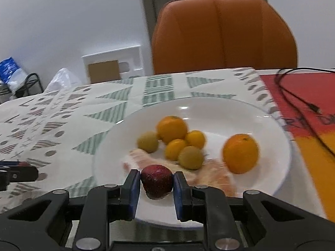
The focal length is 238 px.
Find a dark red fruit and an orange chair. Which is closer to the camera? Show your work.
Dark red fruit: at (156, 181), depth ≈ 12.7 cm
Orange chair: at (221, 37), depth ≈ 73.0 cm
Compare the depths: 12.7 < 73.0
Closer to the camera: dark red fruit
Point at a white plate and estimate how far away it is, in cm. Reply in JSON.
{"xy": [272, 132], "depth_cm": 23.6}
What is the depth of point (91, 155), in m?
0.306
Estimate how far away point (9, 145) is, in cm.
35.9
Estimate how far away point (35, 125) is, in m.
0.406
